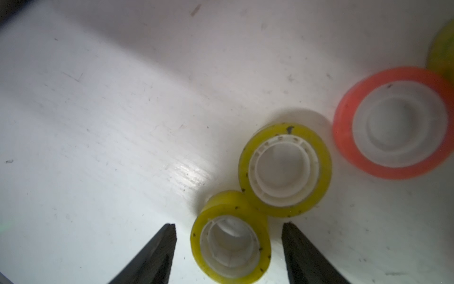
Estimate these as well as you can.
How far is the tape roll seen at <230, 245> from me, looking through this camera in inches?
roughly 4in
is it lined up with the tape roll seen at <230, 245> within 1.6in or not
yes
